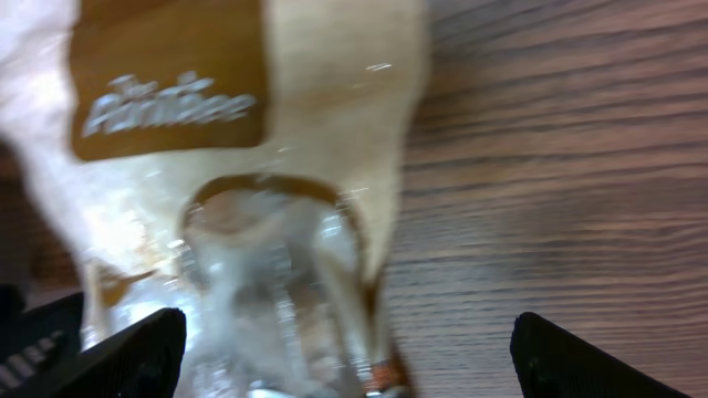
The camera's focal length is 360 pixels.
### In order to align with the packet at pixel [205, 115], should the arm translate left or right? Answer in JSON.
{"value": "left"}

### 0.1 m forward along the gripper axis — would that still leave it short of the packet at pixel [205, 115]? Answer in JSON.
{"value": false}

